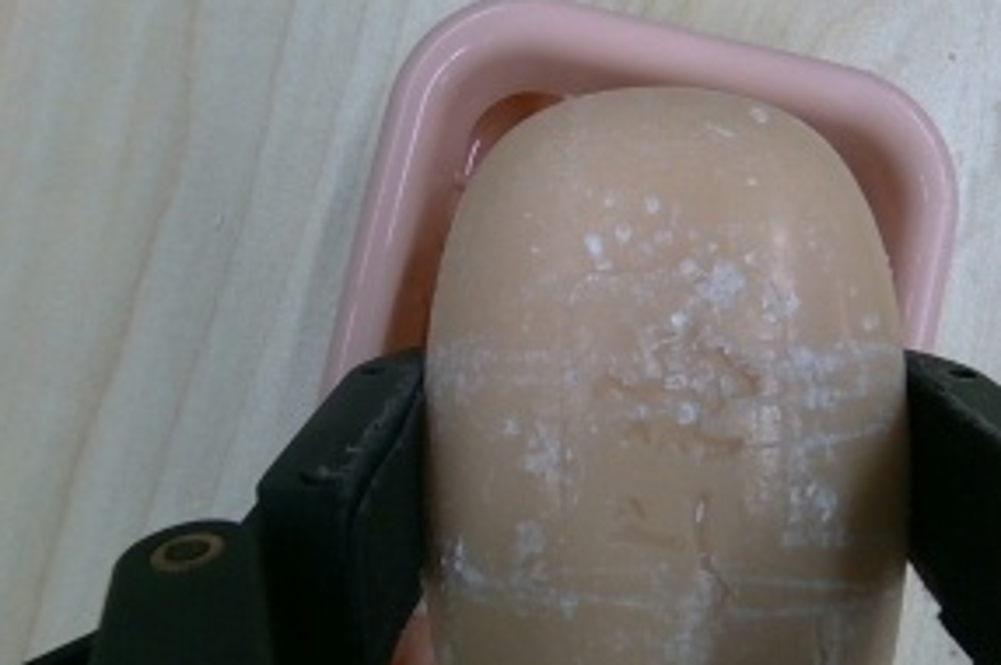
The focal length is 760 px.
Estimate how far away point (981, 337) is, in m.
0.14
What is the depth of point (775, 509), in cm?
7.3
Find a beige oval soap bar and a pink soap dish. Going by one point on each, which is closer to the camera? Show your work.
Beige oval soap bar: pixel (666, 372), depth ≈ 7.4 cm
Pink soap dish: pixel (526, 50), depth ≈ 11.5 cm
Comparison: 7.4 < 11.5
Closer to the camera: beige oval soap bar
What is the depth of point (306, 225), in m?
0.14
